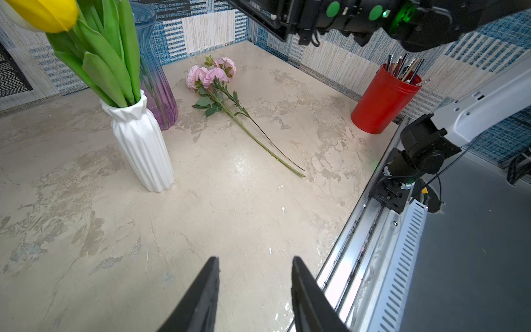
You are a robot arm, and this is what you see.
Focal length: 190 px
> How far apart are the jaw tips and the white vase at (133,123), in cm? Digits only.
24.4
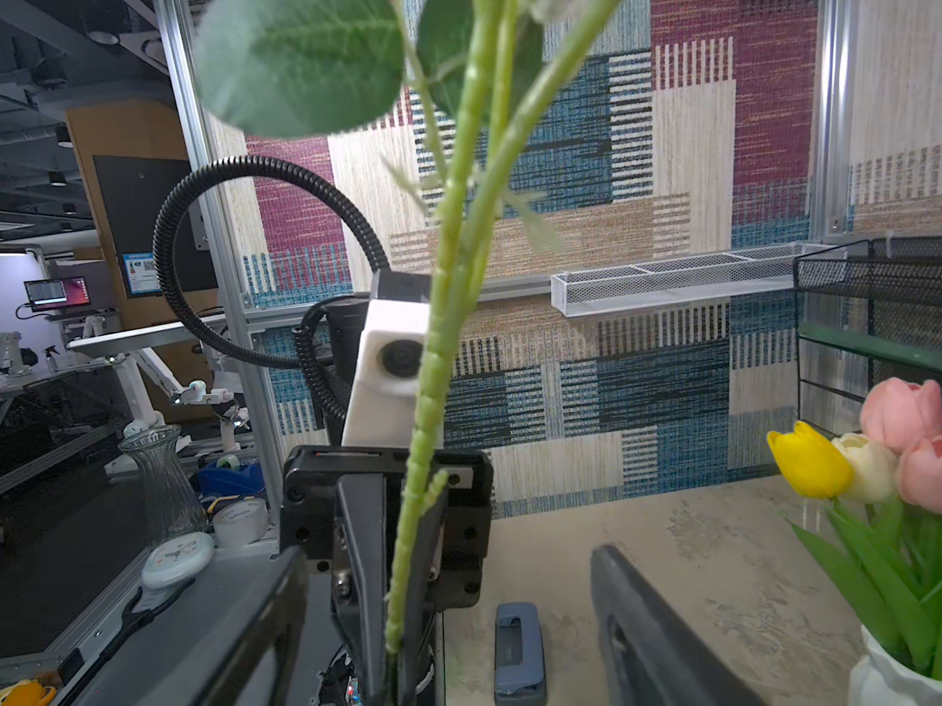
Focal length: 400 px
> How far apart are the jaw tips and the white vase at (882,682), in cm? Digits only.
36.6
